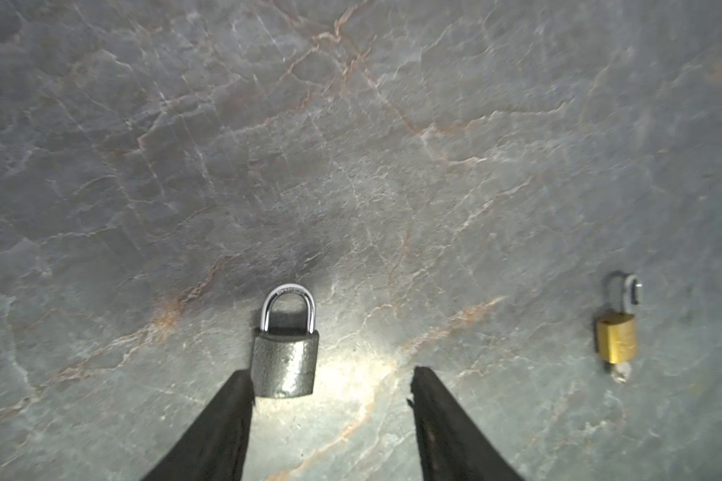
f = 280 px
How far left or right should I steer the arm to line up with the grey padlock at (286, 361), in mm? Something like 19 mm left.
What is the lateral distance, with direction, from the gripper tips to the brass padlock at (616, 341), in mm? Looks like 184 mm right.
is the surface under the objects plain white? no, it's grey with veins
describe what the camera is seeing Two padlocks, a larger dark grey one and a smaller brass-coloured one, sit on a grey veined stone-look surface with two black gripper fingers at the bottom edge.
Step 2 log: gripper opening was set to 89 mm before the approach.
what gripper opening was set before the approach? The gripper opening was set to 89 mm.
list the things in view grey padlock, brass padlock, gripper fingers, stone-look surface
